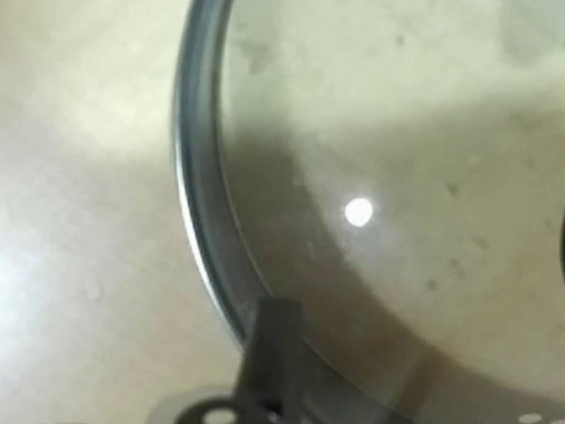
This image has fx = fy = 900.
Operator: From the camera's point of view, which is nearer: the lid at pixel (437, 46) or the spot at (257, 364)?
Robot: spot at (257, 364)
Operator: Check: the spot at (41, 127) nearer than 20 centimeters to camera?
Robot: no
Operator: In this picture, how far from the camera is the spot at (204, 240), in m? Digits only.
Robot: 0.238
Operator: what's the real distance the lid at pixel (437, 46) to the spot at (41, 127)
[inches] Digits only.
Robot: 4.1
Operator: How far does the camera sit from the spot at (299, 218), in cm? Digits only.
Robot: 24.7
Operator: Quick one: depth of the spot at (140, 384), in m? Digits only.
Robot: 0.268
